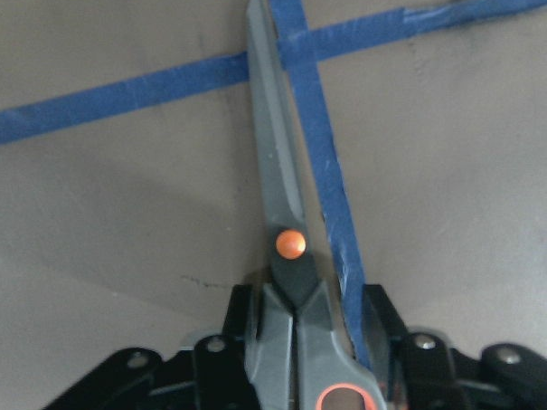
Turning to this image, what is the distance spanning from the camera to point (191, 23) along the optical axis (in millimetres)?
137

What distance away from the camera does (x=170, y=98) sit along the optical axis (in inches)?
5.58

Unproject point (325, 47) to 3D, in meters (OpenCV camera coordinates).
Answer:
(0.017, -0.053, 0.141)

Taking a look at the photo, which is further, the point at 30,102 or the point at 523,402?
the point at 30,102

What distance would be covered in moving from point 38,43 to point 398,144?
0.124 metres

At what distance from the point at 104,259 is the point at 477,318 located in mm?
144

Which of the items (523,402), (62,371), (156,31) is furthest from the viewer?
(62,371)

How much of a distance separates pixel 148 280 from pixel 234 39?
8.9cm

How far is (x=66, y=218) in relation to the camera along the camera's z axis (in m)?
0.148

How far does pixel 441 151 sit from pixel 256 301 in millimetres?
87

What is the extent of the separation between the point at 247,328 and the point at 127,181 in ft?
0.211

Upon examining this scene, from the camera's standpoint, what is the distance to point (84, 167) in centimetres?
14.5

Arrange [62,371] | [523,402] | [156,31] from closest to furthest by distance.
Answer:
[523,402]
[156,31]
[62,371]

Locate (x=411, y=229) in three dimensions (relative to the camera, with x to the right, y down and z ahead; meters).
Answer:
(0.052, 0.009, 0.157)

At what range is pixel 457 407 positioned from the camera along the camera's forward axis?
7.8 cm

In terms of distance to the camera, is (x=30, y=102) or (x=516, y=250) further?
(x=516, y=250)

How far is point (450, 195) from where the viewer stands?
155 millimetres

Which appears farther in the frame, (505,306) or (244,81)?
(505,306)

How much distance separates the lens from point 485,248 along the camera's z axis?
6.31 inches

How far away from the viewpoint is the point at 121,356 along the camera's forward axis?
10.5 centimetres

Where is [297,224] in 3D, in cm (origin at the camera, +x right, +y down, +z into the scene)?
(0.8, 0.7, 14.9)

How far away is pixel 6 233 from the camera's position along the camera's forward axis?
148 mm

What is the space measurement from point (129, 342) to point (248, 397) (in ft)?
0.298
